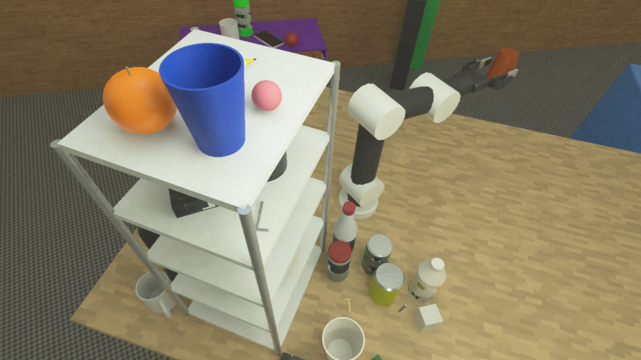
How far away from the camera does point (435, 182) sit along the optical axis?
1194mm

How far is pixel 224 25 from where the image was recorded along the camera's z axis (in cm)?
179.2

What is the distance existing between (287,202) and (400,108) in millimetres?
379

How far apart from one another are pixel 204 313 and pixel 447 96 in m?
0.804

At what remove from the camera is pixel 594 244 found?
1063 mm

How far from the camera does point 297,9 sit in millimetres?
2666

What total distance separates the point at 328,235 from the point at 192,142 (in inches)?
26.58

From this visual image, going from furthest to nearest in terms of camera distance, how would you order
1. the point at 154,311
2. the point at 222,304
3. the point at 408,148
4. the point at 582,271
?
the point at 408,148, the point at 582,271, the point at 154,311, the point at 222,304

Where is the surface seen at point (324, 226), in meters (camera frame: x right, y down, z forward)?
(0.010, 0.117, 0.912)

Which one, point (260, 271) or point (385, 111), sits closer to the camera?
point (260, 271)

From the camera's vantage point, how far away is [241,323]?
0.881m

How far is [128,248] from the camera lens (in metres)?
1.011

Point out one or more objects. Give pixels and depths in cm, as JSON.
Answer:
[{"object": "mug", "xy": [153, 290], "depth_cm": 93.1}, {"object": "cup", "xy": [212, 105], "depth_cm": 35.6}, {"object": "bottle", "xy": [427, 280], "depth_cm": 85.0}, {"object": "ball", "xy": [266, 96], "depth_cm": 45.0}]

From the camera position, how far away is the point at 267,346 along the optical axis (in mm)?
849

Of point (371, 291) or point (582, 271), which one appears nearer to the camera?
point (371, 291)

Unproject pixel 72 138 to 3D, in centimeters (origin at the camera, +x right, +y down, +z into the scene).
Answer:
(-30.2, -5.0, 43.8)

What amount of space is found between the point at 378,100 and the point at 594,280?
79.6 cm

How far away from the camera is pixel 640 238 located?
3.542 ft
